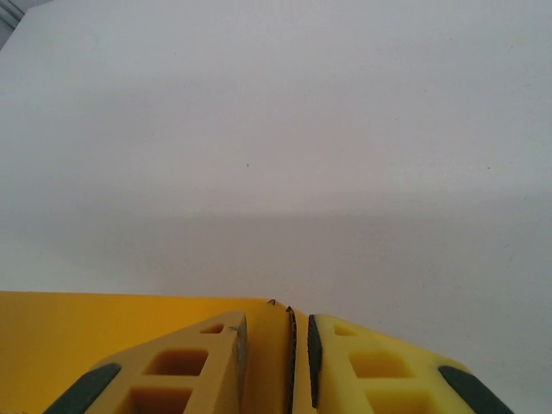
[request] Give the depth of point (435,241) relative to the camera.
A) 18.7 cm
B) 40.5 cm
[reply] A)
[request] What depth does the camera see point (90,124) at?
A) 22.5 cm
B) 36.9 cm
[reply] B)
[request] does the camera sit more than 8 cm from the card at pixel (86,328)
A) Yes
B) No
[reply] A)
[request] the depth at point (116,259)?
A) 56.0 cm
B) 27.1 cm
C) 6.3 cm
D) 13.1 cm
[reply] B)
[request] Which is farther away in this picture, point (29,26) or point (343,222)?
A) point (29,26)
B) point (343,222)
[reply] A)
